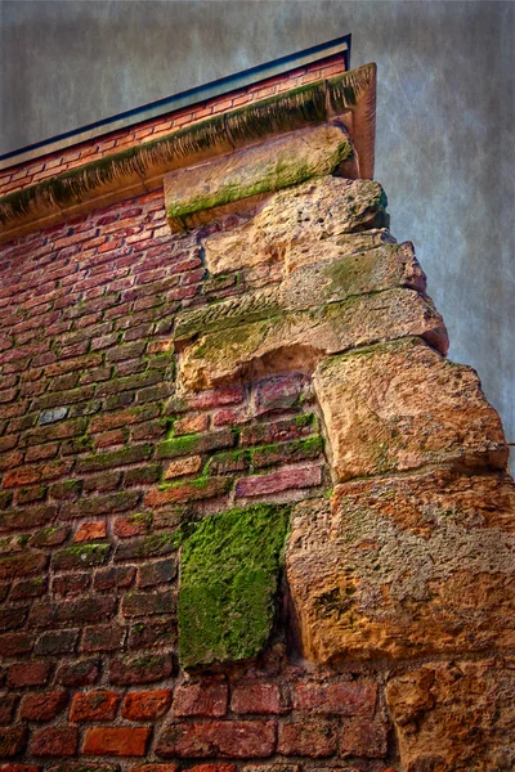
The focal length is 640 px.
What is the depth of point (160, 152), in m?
2.447
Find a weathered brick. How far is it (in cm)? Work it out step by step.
Pixel: (218, 739)
Opposite edges: (157, 741), (274, 737)
Size in pixels = sqrt((274 - 157)^2 + (741 - 737)^2) = 117 px
Physical size ≈ 23.0 cm
Depth = focal length * physical size / size in pixels = 640 * 23.0 / 117 = 125.8 cm
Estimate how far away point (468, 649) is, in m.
1.181
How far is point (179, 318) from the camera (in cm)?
197.5
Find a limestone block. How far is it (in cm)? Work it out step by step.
Pixel: (308, 339)
Opposite edges: (179, 367), (434, 310)
Size in pixels = sqrt((434 - 179)^2 + (367 - 310)^2) = 261 px
Physical size ≈ 69.7 cm
Depth = focal length * physical size / size in pixels = 640 * 69.7 / 261 = 170.9 cm
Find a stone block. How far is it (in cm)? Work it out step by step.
Pixel: (406, 412)
Opposite edges: (316, 391), (501, 430)
Size in pixels = sqrt((501 - 316)^2 + (430 - 391)^2) = 189 px
Physical size ≈ 43.1 cm
Depth = focal length * physical size / size in pixels = 640 * 43.1 / 189 = 145.9 cm
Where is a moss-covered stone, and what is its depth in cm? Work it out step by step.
Pixel: (255, 173)
Opposite edges: (166, 202), (349, 140)
Size in pixels = sqrt((349 - 166)^2 + (202 - 140)^2) = 193 px
Physical size ≈ 68.5 cm
Depth = focal length * physical size / size in pixels = 640 * 68.5 / 193 = 227.2 cm
